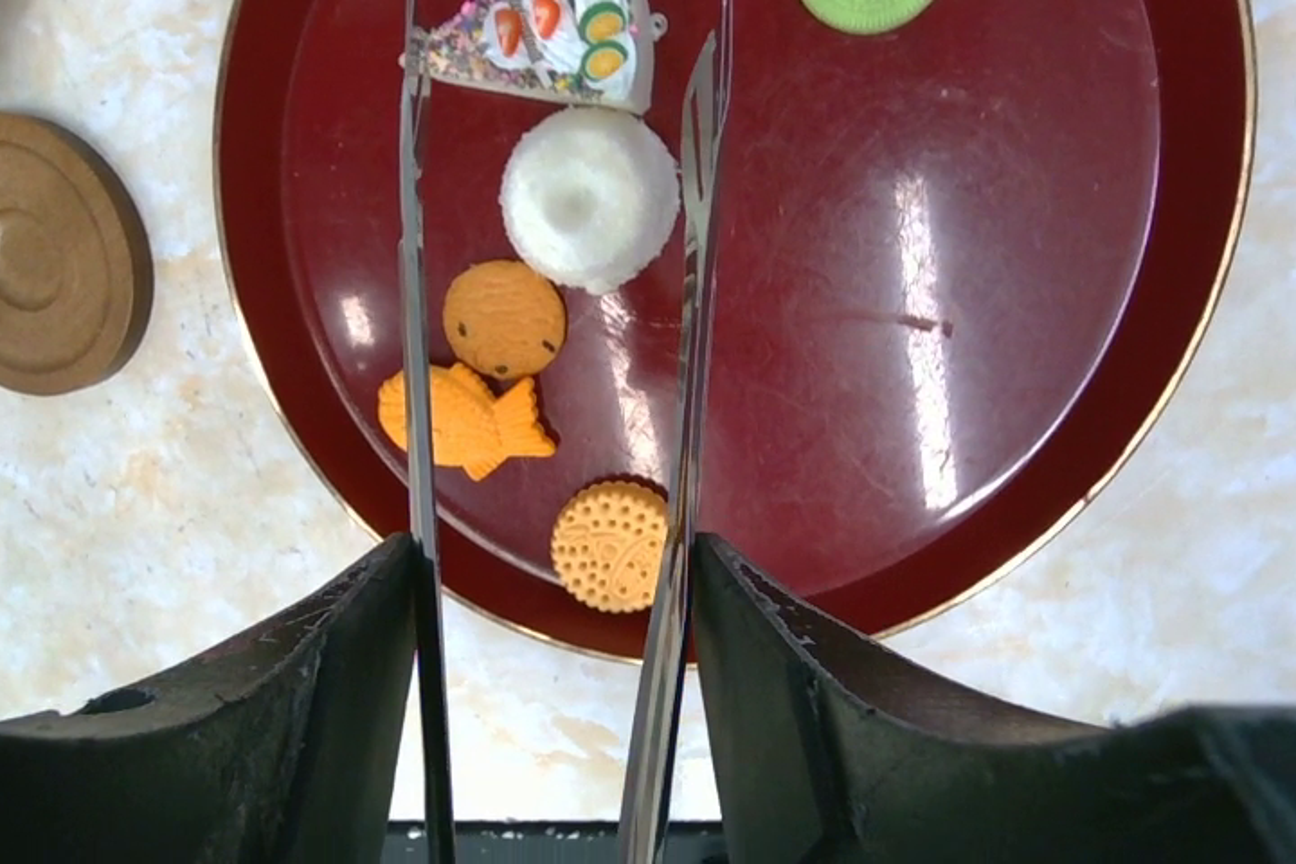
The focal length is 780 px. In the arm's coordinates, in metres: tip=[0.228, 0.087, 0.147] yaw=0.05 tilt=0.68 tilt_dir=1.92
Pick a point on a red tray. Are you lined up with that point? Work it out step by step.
Red tray: at (987, 161)
Spot straight below the gripper: (649, 416)
Gap right in the image ≈ 0.100 m
Gap up in the image ≈ 0.083 m
Image right, in the arm's axes = (cos(yaw), sin(yaw)) = (cos(0.05), sin(0.05)) = (0.999, 0.050)
Image up, in the arm's axes = (-sin(yaw), cos(yaw)) = (-0.050, 0.999)
Move = gap right · image right + gap up · image up = 0.100 · (0.999, 0.050) + 0.083 · (-0.050, 0.999) = (0.096, 0.088) m
Target = tip + move = (0.228, 0.087) + (0.096, 0.088) = (0.324, 0.175) m
Length of the move = √(0.096² + 0.088²) = 0.130 m
Lined up (within 0.02 m)? 0.130 ≥ 0.02, so no
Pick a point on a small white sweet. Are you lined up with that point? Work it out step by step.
Small white sweet: at (589, 179)
Spot straight below the gripper: (649, 416)
Gap right in the image ≈ -0.015 m
Gap up in the image ≈ 0.076 m
Image right, in the arm's axes = (cos(yaw), sin(yaw)) = (cos(0.05), sin(0.05)) = (0.999, 0.050)
Image up, in the arm's axes = (-sin(yaw), cos(yaw)) = (-0.050, 0.999)
Move = gap right · image right + gap up · image up = -0.015 · (0.999, 0.050) + 0.076 · (-0.050, 0.999) = (-0.019, 0.075) m
Target = tip + move = (0.228, 0.087) + (-0.019, 0.075) = (0.209, 0.162) m
Length of the move = √((-0.019)² + 0.075²) = 0.077 m
Lined up (within 0.02 m)? 0.077 ≥ 0.02, so no
